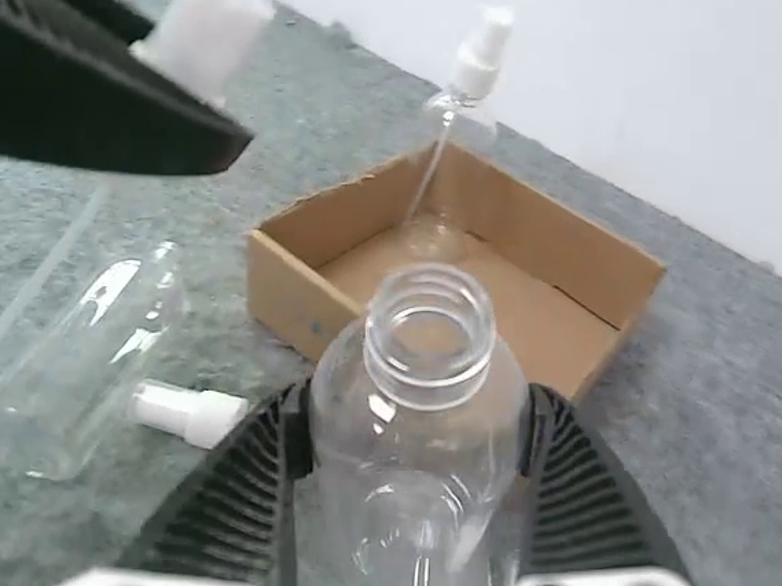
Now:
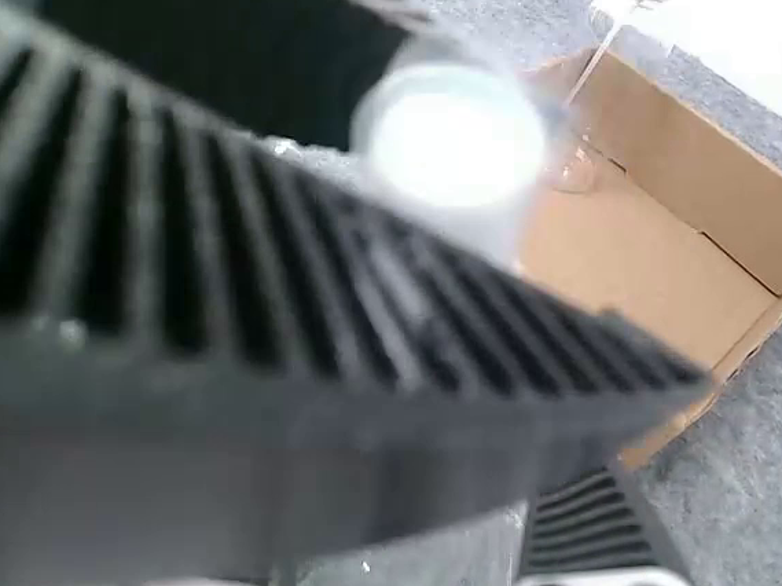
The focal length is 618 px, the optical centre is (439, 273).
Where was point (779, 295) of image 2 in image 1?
[621, 329]
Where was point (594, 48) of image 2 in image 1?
[436, 142]
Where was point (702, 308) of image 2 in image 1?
[561, 351]
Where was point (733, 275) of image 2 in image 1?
[584, 319]
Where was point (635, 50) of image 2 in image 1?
[470, 140]
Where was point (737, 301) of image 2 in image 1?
[590, 341]
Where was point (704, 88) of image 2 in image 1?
[547, 167]
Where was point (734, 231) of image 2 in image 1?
[578, 282]
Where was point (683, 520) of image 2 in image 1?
hidden
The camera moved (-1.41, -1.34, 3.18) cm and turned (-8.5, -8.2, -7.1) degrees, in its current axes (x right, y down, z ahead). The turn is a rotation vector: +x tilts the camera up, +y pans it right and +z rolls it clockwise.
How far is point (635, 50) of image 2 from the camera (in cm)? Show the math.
Match in image 1: (470, 140)
Lens distortion: small
With the camera's turn undone = (470, 140) rotated by (8.5, 8.2, 7.1) degrees = (587, 47)
Disparity in x = 587 - 635 = -48 px
Pixels from centre = 587 - 439 = 148 px
Depth = (focal length · move right - pixels from centre · move ahead) / disparity = (618 · (-1.41) - 148 · 3.18) / (-48) = (-871.38 - 470.64) / (-48) = -1342.02 / (-48) = 28.0 cm
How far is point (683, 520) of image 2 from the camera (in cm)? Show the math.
Match in image 1: hidden, so can't triangulate
Depth by eye ≈ 23.8 cm
